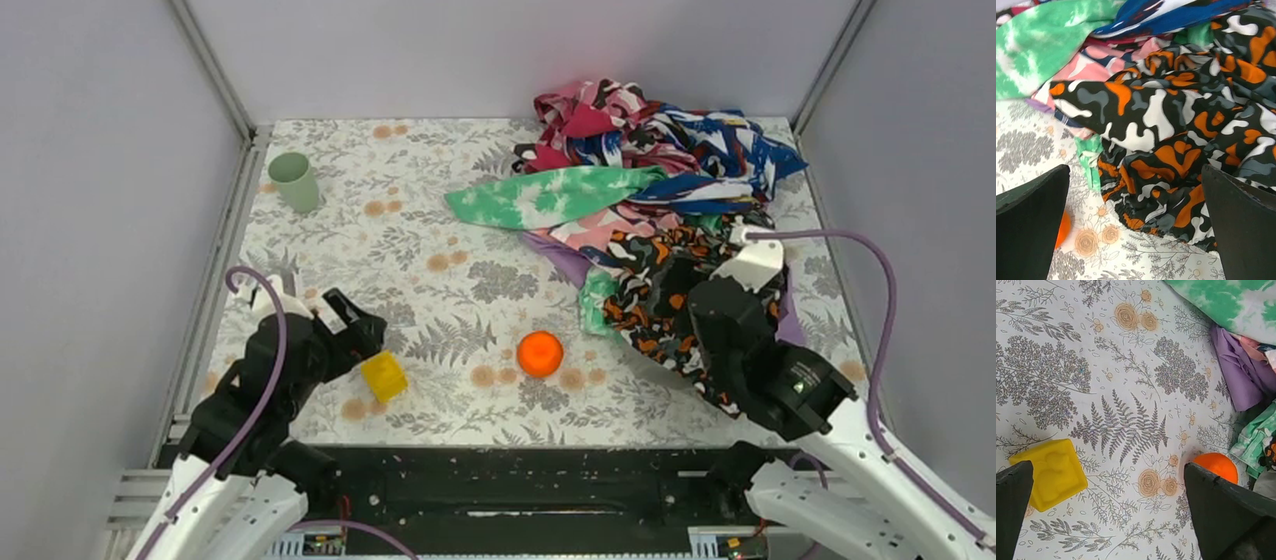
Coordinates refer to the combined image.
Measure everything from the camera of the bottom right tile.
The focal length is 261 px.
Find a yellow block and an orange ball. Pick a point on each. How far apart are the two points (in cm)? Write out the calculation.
Yellow block: at (1050, 471), depth: about 24.5 cm
Orange ball: at (1217, 466), depth: about 36.9 cm
Offset in the image plane: about 20.8 cm
Depth offset = 36.9 - 24.5 = 12.4 cm
Distance = sqrt(offset in the image plane^2 + depth offset^2) = sqrt(20.8^2 + 12.4^2) = 24.2 cm
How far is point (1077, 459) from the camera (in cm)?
26.0
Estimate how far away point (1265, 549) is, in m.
0.077
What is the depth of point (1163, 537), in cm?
37.6
